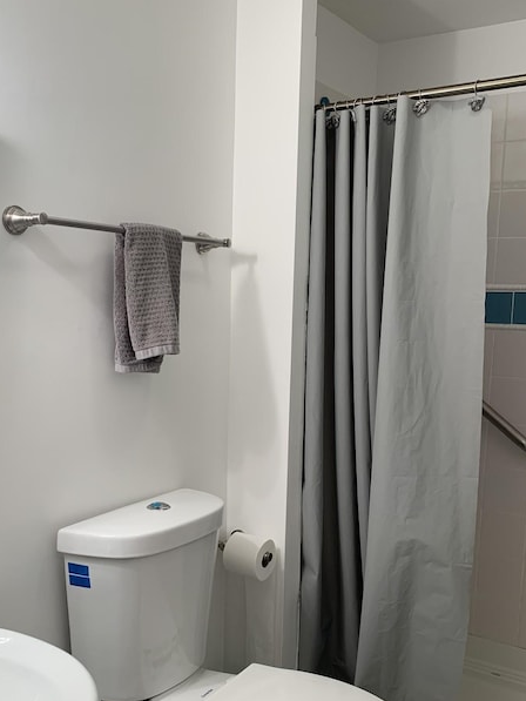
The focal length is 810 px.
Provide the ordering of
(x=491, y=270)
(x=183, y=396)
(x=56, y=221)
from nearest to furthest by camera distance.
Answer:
1. (x=56, y=221)
2. (x=183, y=396)
3. (x=491, y=270)

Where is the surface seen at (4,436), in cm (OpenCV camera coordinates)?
(-52, 17, 160)

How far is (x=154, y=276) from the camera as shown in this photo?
1818 millimetres

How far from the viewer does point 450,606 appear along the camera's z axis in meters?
2.17

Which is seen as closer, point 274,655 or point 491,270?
point 274,655

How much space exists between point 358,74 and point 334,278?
3.06ft

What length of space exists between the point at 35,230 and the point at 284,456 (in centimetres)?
91

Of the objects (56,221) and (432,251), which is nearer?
(56,221)

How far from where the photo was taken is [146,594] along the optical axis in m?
1.69

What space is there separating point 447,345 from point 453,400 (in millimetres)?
147

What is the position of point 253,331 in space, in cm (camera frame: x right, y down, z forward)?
(-3, -5, 223)

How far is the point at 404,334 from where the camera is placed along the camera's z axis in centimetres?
215

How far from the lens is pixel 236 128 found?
2248 mm

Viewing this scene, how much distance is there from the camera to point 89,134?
178 centimetres

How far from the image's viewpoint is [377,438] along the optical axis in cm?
217

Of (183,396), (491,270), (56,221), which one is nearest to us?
(56,221)

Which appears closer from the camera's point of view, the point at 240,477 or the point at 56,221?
the point at 56,221

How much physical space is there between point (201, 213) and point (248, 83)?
383 millimetres

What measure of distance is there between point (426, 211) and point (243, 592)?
1.16 m

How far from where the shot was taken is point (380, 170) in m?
2.21

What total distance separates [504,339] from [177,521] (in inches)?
58.4

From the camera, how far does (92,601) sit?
5.49 ft

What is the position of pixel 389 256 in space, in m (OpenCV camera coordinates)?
(0.33, -0.24, 2.13)
